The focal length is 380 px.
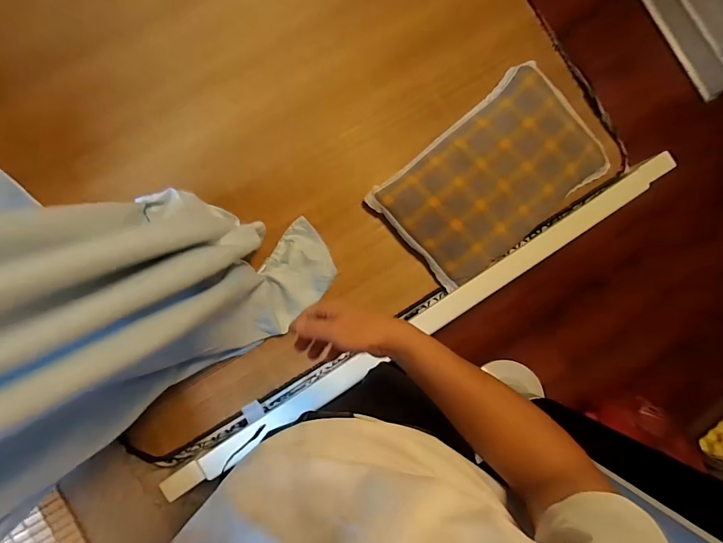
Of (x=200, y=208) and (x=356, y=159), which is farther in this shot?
(x=356, y=159)

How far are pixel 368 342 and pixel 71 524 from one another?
0.66 meters

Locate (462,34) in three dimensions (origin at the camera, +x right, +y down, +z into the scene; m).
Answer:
(0.289, -0.679, 1.104)

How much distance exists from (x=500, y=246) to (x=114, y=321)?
34.37 inches

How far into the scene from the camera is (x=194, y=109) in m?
0.98

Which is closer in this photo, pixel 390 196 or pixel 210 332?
pixel 210 332

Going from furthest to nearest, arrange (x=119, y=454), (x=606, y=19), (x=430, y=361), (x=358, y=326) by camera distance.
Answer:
(x=606, y=19), (x=119, y=454), (x=358, y=326), (x=430, y=361)

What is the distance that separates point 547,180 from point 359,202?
47.3 cm

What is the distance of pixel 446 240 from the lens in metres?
0.94

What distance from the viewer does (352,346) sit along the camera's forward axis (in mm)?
473

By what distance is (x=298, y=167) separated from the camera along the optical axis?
3.270ft

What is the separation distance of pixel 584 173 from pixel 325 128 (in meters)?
0.70

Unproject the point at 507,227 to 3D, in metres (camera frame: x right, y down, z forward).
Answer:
(0.365, -0.110, 0.960)

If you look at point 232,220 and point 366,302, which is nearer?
point 232,220

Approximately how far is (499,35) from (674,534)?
1.17m

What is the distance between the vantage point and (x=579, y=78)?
1.11 m

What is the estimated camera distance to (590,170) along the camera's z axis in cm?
102.7

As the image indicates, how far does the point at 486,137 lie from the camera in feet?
3.23

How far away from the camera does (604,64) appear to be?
1.68 metres

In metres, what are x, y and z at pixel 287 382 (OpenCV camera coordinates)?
(-0.182, 0.274, 0.952)

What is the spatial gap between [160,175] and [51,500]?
2.276ft

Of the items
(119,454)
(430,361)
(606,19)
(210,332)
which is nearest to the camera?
(430,361)

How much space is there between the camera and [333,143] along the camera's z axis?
3.298 feet
